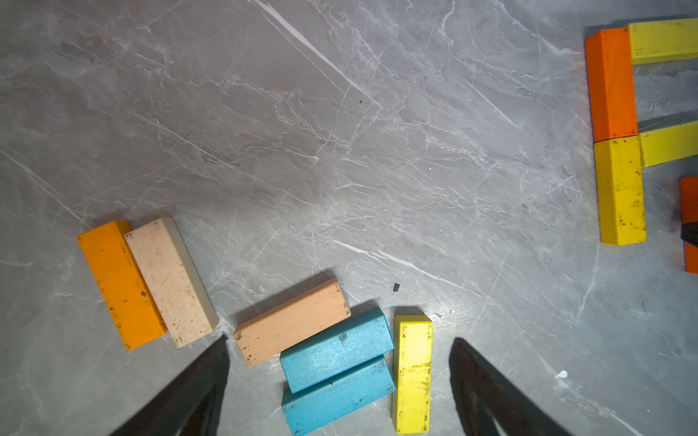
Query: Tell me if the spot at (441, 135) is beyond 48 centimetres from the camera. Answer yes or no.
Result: No
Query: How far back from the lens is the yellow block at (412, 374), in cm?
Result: 20.4 centimetres
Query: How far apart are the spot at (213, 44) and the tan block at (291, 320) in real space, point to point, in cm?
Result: 21.4 centimetres
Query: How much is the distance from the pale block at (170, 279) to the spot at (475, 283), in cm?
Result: 25.3 centimetres
